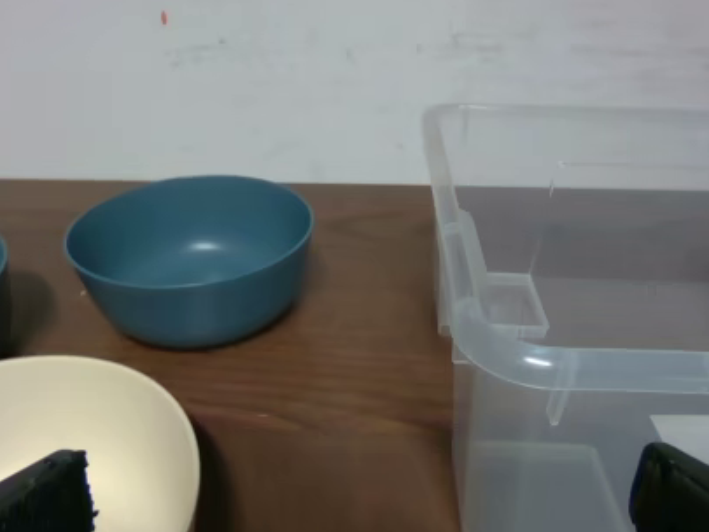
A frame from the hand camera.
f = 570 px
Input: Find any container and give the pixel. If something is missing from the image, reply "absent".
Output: 576,371
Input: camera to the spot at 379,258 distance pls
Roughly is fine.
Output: approximately 48cm
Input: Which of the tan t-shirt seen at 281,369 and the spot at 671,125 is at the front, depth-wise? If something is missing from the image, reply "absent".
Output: absent
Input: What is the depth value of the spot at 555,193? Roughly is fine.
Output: approximately 41cm
